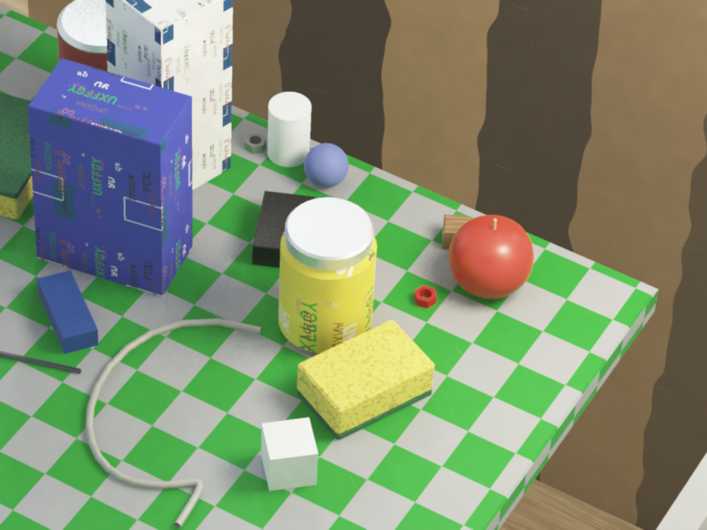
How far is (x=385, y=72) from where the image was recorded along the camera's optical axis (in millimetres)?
2743

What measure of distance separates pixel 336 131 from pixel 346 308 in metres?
0.75

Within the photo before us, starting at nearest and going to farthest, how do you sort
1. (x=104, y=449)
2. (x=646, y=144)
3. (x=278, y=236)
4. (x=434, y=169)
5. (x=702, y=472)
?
1. (x=702, y=472)
2. (x=104, y=449)
3. (x=278, y=236)
4. (x=646, y=144)
5. (x=434, y=169)

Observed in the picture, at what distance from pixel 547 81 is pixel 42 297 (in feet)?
2.19

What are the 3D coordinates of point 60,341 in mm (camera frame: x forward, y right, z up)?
(2140, -230, -60)

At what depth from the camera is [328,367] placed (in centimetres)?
209.0

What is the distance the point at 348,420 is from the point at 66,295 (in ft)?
0.84

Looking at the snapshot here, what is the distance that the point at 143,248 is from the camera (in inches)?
84.70

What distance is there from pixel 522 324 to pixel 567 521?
2.768 feet

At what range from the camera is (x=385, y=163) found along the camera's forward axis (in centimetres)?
282.8

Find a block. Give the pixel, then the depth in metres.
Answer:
(67, 311), 2.144 metres

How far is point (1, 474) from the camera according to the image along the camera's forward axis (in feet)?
6.72

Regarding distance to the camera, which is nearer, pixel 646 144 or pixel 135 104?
pixel 135 104

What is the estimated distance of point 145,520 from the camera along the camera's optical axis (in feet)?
6.64

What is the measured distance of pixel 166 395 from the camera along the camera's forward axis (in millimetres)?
2111

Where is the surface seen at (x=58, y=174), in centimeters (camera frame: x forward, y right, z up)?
(212.9, -23.0, 7.1)

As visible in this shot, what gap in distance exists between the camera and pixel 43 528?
6.609 ft

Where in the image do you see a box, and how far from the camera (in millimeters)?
(112, 176), 2108 millimeters

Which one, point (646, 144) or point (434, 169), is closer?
point (646, 144)
